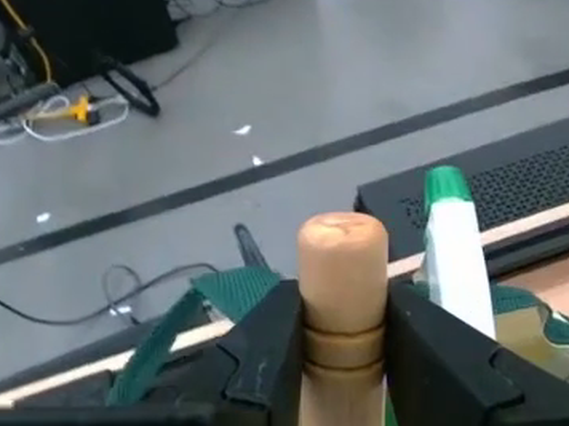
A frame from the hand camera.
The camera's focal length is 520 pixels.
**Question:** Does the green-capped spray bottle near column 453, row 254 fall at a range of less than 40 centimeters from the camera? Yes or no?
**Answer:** yes

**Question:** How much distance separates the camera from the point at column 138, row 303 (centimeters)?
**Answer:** 142.2 centimeters

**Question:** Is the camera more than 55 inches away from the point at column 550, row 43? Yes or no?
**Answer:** yes

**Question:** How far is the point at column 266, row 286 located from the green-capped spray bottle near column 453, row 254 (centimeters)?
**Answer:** 6.9 centimeters

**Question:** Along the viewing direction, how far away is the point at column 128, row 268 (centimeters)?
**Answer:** 151.0 centimeters

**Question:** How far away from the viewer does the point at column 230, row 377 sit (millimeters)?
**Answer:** 66 millimeters

